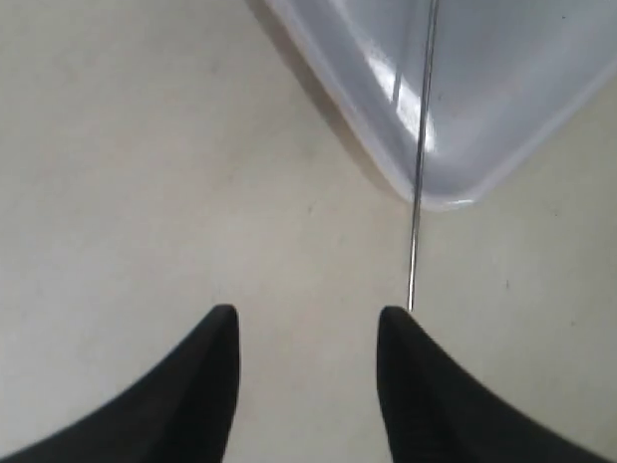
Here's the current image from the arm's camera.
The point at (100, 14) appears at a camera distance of 14.1 cm.
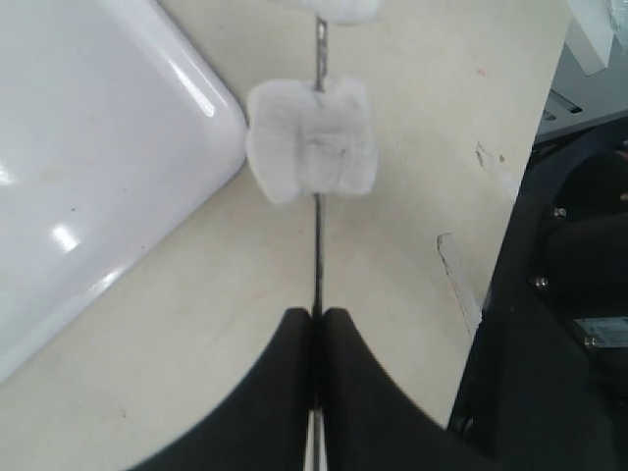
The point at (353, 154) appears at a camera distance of 10.8 cm.
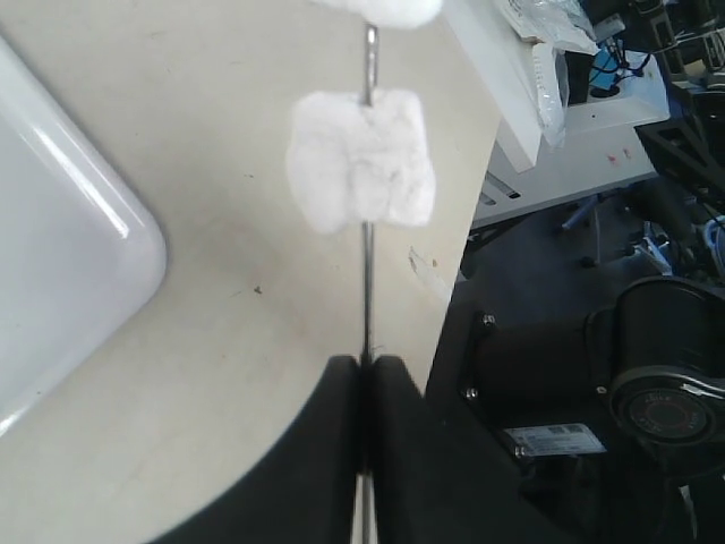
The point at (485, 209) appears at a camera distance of 179.1 cm.
